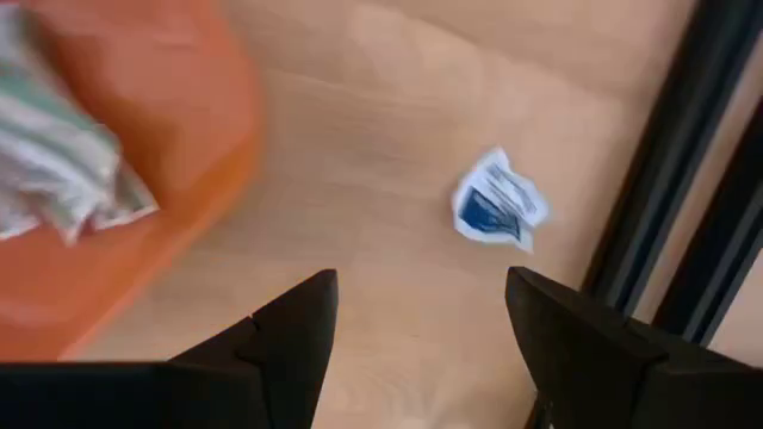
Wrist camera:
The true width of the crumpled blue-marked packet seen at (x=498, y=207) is 0.051 meters.
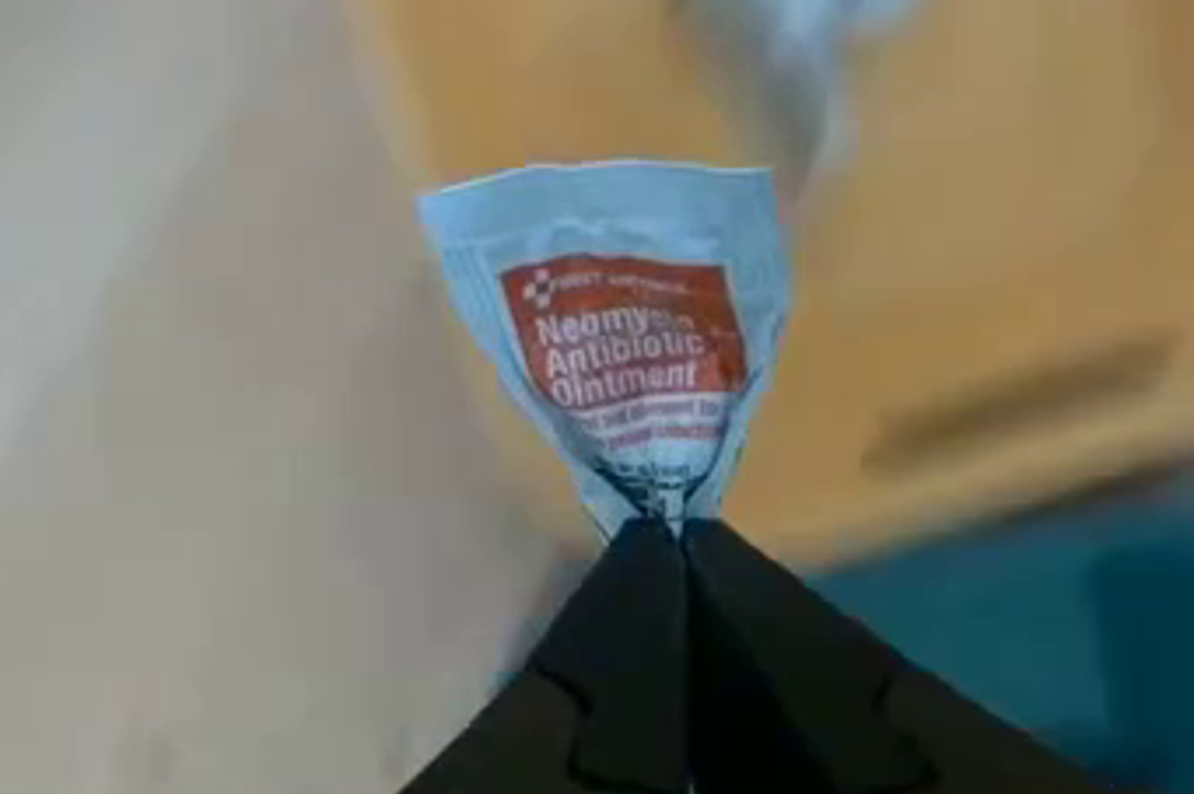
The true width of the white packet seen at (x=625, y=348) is 0.028 meters.
